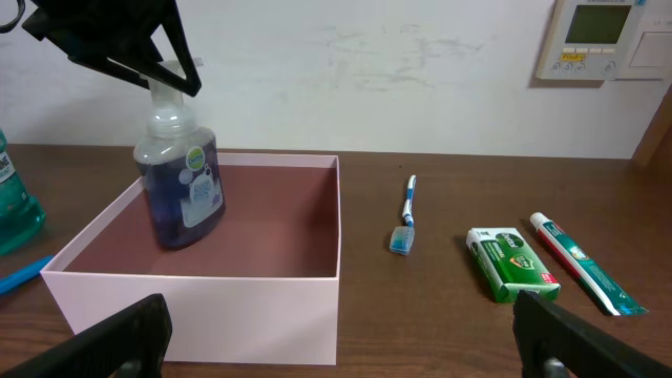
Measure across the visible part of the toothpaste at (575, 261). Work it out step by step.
Physical span: about 13.8 cm
Endpoints: (530, 218), (630, 314)
Span in the image = sqrt((630 - 530)^2 + (314 - 218)^2) = 139 px
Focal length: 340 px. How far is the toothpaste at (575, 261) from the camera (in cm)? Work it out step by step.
Depth = focal length * physical span / span in the image = 340 * 13.8 / 139 = 33.8 cm
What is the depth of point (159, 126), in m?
0.289
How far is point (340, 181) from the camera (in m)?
0.526
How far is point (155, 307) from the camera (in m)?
0.089
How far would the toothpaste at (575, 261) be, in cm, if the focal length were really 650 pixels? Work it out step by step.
Depth = focal length * physical span / span in the image = 650 * 13.8 / 139 = 64.5 cm
